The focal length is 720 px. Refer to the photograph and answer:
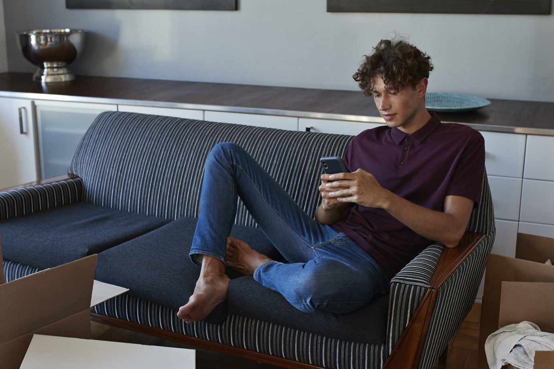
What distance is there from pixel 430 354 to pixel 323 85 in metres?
1.90

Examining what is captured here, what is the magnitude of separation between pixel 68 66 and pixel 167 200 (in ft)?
5.35

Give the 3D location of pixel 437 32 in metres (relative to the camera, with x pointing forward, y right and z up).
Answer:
(3.39, 0.74, 0.71)

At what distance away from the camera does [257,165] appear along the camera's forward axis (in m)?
2.35

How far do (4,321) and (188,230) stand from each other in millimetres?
1127

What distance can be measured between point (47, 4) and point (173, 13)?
0.85m

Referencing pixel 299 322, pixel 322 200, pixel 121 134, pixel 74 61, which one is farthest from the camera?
pixel 74 61

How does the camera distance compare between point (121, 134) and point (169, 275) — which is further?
point (121, 134)

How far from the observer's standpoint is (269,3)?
3679 millimetres

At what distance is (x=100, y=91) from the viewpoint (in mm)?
3623

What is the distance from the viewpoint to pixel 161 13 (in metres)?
3.91

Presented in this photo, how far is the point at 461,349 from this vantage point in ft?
8.64

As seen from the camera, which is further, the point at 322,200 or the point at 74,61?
the point at 74,61

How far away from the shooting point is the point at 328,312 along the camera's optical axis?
6.54 ft

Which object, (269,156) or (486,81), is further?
(486,81)

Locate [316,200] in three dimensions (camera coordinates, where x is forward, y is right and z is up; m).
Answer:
(2.57, 0.14, -0.06)

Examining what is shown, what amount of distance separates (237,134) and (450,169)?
97 centimetres

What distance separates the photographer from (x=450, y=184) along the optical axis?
214 cm

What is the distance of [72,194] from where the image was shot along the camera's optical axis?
9.77 feet

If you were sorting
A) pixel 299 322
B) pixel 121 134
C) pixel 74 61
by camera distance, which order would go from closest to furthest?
1. pixel 299 322
2. pixel 121 134
3. pixel 74 61

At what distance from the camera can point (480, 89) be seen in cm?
338

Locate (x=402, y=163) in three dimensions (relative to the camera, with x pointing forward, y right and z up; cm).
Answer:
(223, 38, 6)

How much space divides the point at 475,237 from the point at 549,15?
1.40 m
